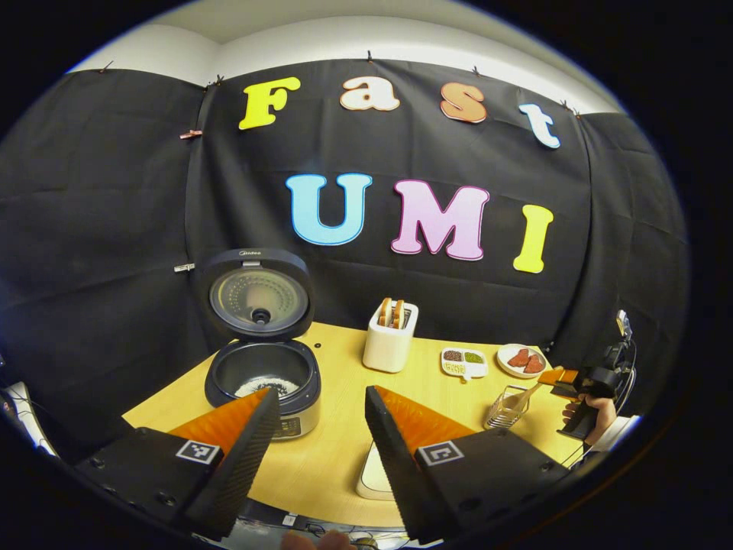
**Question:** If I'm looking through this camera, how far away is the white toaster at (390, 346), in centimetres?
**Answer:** 64

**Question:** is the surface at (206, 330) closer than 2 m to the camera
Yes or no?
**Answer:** Yes.

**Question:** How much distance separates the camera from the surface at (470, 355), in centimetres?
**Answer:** 74

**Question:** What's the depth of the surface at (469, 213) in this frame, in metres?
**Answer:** 0.83

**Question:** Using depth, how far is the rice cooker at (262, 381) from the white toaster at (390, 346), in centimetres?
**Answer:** 35

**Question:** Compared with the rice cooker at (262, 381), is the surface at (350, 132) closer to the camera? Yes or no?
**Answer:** No.

